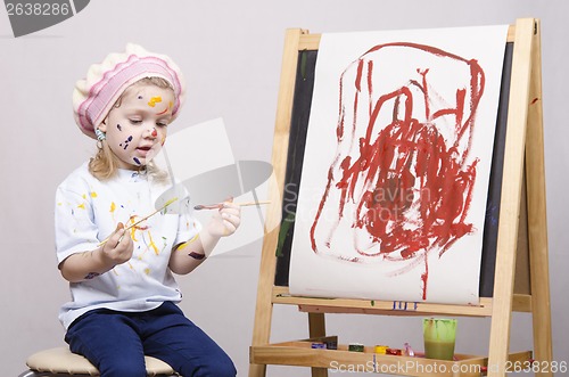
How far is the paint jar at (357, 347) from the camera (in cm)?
223.0
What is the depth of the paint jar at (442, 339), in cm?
214.6
